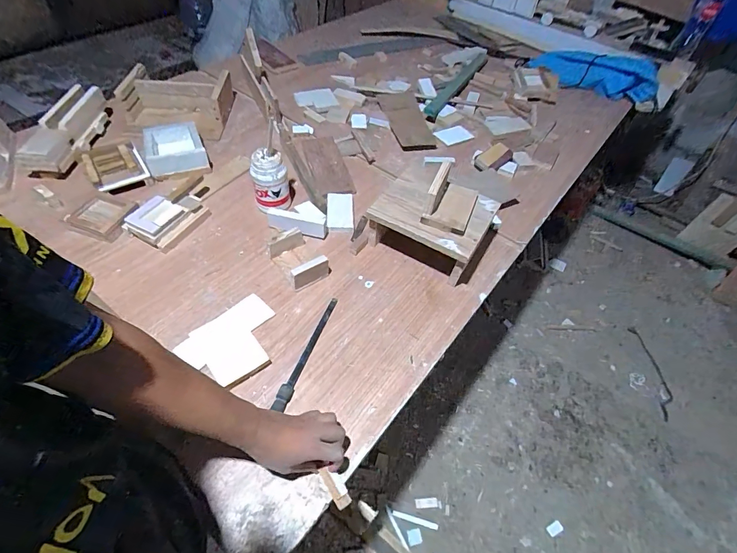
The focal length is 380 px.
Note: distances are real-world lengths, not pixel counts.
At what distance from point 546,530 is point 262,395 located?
41.92 inches

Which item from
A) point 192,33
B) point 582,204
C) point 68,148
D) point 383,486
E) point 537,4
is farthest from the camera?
point 192,33

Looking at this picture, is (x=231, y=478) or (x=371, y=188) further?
(x=371, y=188)

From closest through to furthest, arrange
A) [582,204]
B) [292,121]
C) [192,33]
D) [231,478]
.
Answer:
[231,478] → [292,121] → [582,204] → [192,33]

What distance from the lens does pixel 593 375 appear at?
1488 mm

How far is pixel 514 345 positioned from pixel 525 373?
124 mm

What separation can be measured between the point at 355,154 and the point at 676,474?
148.8cm

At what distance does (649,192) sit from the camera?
2.115 meters

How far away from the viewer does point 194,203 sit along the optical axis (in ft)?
2.701

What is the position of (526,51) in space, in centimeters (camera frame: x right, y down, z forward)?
(61.4, -87.2, 146.7)

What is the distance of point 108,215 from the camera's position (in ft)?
2.610

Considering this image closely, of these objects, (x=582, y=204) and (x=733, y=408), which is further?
(x=582, y=204)

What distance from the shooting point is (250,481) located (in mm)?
547

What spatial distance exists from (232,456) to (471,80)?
53.99 inches

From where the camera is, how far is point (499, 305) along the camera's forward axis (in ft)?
5.517

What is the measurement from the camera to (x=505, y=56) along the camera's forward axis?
1496 mm

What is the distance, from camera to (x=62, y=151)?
87.3cm

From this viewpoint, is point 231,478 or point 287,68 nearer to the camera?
point 231,478

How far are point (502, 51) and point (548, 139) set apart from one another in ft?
1.997

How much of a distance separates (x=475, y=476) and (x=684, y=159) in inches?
80.70

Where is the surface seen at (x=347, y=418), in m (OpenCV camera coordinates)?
(-0.033, 0.228, 0.606)

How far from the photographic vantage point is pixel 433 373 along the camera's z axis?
4.994 feet

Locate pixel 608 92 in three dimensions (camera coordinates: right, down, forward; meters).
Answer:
(0.881, -0.675, 1.387)
